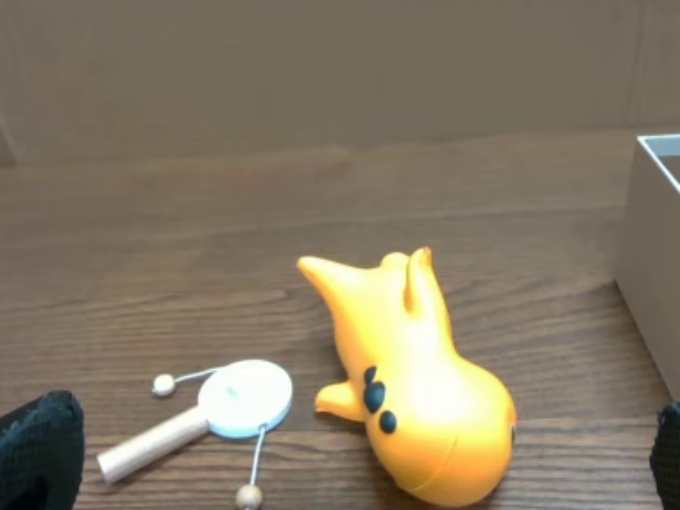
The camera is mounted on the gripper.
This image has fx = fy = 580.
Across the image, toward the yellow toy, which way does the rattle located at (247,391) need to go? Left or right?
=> right
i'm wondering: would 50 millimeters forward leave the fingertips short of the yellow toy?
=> Yes.
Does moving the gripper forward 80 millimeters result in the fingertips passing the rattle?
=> No.
